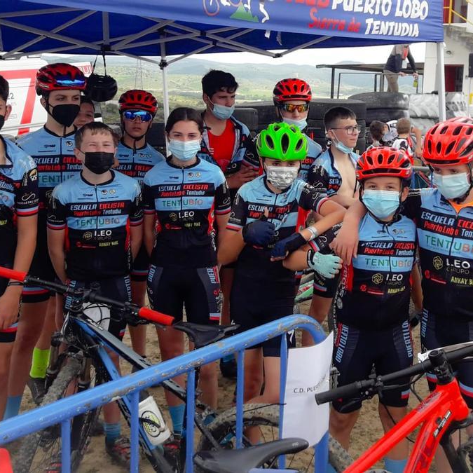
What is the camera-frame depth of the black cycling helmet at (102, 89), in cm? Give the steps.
Edges: (84, 90), (117, 89)
Actual span across the view ≈ 32.4 cm
Apparent span = √((117 - 84)² + (90 - 89)²) = 33 px
Focal length ≈ 610 px
Distance = focal length × actual span / apparent span = 610 × 32.4 / 33 = 598.9 cm
